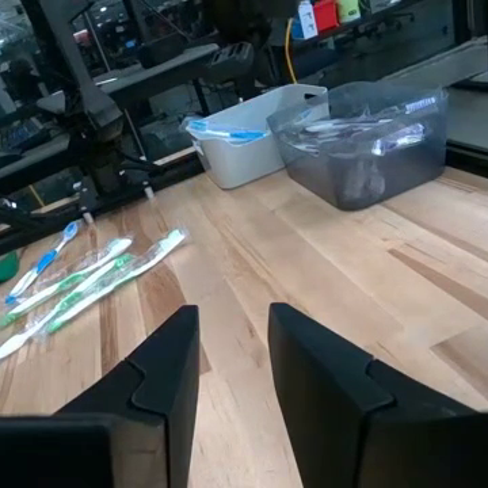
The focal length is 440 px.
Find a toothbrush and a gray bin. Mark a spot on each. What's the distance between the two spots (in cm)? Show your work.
Toothbrush: pixel (71, 231), depth ≈ 68.8 cm
Gray bin: pixel (357, 171), depth ≈ 44.6 cm
Difference in the image plane ≈ 36.5 cm
Depth difference = 68.8 - 44.6 = 24.2 cm
Distance = √(difference in the image plane² + depth difference²) = √(36.5² + 24.2²) = 43.8 cm
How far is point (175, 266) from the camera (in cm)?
49.1
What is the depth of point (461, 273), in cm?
33.1
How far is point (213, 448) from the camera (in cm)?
27.1
